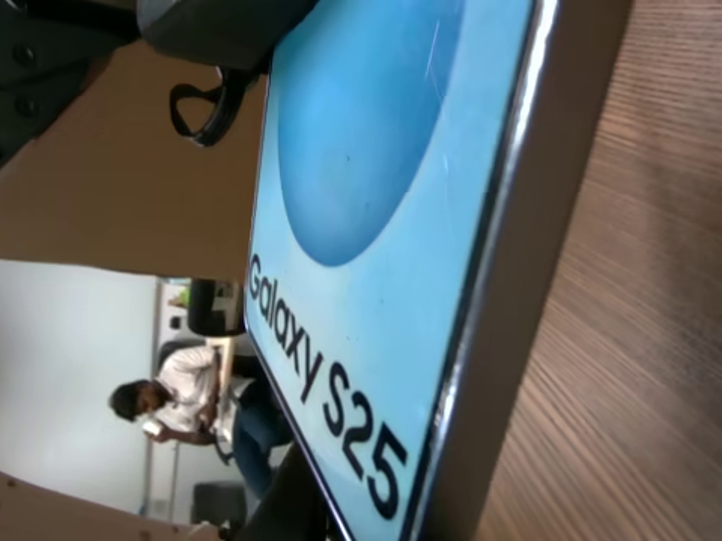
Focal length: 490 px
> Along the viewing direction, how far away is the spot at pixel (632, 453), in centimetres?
Approx. 22.3 centimetres.
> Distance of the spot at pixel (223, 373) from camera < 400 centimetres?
Yes.
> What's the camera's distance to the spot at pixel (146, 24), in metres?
Approx. 0.079 metres.
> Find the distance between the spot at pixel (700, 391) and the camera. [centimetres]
Approx. 19.7 centimetres.
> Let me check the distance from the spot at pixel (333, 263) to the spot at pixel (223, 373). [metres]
Approx. 2.303 metres.
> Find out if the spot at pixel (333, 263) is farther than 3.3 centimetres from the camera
Yes.
